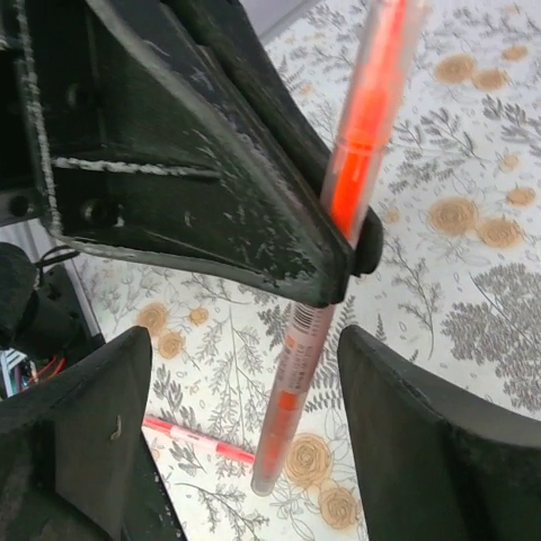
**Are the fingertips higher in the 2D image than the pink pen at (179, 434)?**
yes

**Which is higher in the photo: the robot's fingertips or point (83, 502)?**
the robot's fingertips

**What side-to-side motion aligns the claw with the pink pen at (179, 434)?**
left: 2.2 inches

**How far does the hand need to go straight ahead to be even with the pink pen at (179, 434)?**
approx. 3.2 inches

